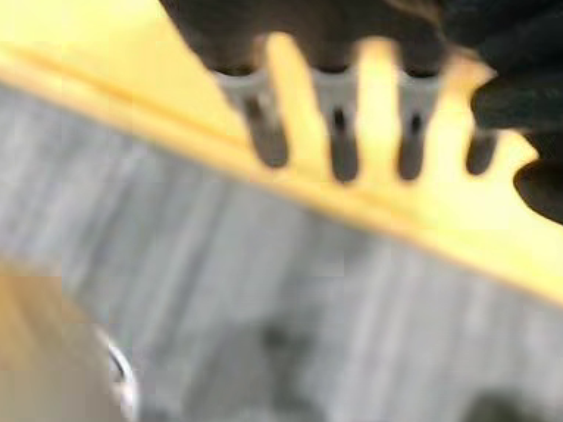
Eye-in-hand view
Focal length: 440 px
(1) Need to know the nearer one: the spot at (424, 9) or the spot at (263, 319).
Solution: the spot at (424, 9)
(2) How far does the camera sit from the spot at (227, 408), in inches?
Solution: 21.0 in
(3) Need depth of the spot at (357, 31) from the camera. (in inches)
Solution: 4.0 in
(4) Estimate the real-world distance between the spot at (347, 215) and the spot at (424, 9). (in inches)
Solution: 20.7 in
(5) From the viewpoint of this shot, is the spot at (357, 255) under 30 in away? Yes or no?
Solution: yes
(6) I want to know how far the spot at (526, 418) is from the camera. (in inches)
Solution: 22.5 in
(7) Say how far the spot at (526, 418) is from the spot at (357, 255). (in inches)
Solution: 13.8 in
